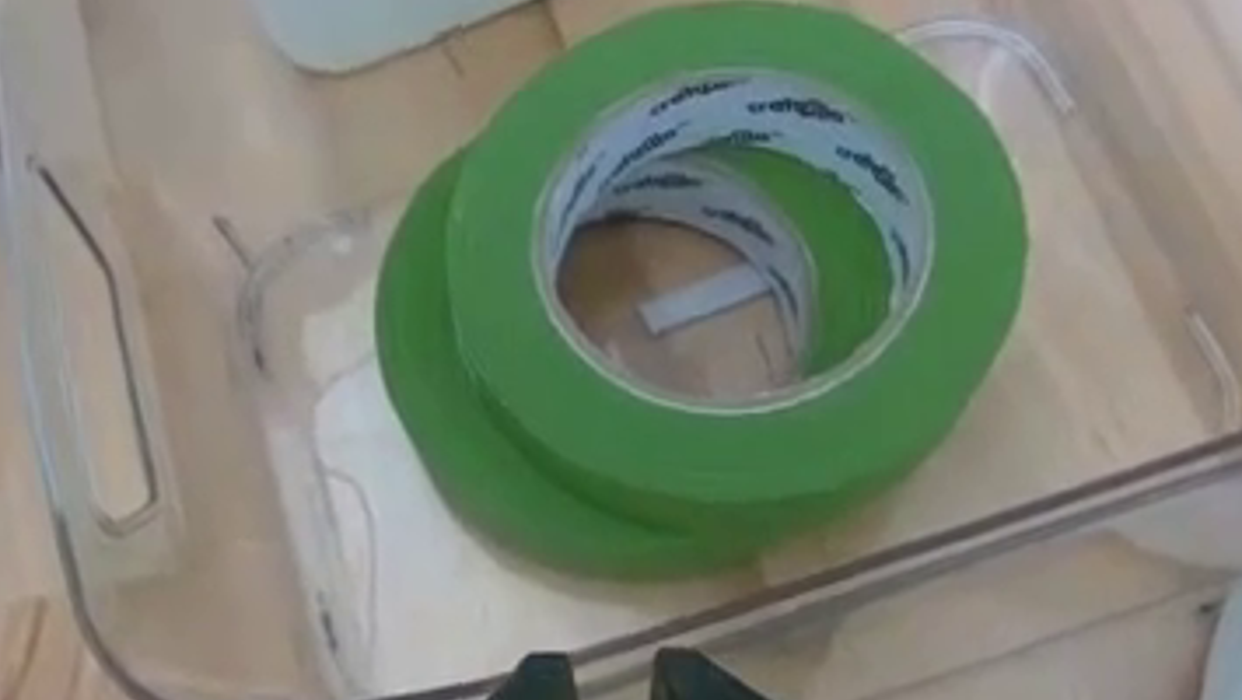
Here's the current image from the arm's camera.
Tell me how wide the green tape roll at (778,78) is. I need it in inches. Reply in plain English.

In reality, the green tape roll at (778,78) is 4.8 inches wide.

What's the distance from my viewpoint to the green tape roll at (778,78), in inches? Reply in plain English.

The camera is separated from the green tape roll at (778,78) by 9.8 inches.

